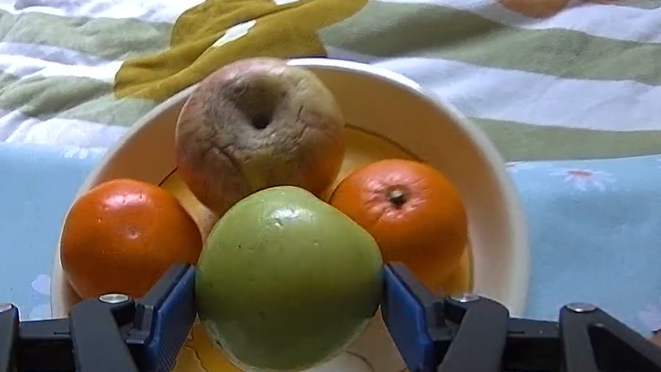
Reading the image from left to right, which do you come to first, the green apple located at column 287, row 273 or the orange located at column 123, row 231?
The orange
In the camera image, which one lacks the other on its right side: the orange located at column 123, row 231 or the green apple?
The green apple
